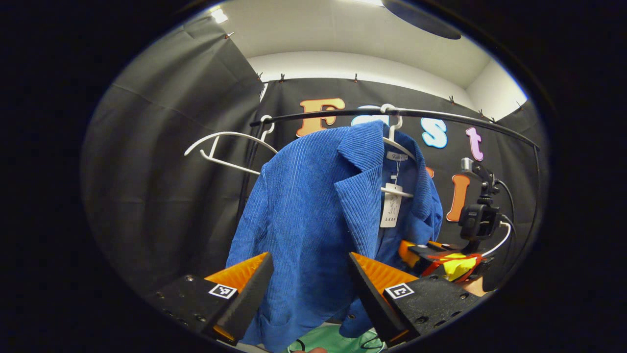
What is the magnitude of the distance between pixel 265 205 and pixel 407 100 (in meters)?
1.08

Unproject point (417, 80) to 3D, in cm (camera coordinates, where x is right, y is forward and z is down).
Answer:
(87.3, 83.4, -93.0)

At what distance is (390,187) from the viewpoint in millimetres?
271

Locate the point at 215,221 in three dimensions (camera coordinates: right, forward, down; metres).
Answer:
(-0.495, 0.661, 0.248)

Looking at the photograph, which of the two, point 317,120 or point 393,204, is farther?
point 317,120

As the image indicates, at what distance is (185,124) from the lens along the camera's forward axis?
1.448ft

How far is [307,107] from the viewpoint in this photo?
89.3 centimetres

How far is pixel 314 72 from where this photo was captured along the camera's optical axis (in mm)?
1050

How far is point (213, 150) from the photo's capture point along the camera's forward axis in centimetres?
29.6

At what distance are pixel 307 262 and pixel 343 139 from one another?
0.653 ft

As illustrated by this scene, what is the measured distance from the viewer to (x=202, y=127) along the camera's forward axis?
1.773 ft

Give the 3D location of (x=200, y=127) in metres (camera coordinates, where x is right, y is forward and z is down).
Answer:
(-0.499, 0.530, -0.259)

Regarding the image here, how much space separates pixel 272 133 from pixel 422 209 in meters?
0.91

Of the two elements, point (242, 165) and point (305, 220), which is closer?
point (305, 220)

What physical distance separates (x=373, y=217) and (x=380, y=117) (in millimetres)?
797

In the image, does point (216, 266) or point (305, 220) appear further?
point (216, 266)

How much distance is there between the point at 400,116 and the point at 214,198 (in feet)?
2.69

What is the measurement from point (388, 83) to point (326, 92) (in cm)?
51.0

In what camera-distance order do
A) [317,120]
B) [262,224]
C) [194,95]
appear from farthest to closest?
[317,120] > [194,95] > [262,224]

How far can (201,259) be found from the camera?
51.1 cm

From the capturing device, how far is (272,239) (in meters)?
0.17

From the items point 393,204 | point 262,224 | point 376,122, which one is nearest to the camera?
point 262,224

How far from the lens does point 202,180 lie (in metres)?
0.58
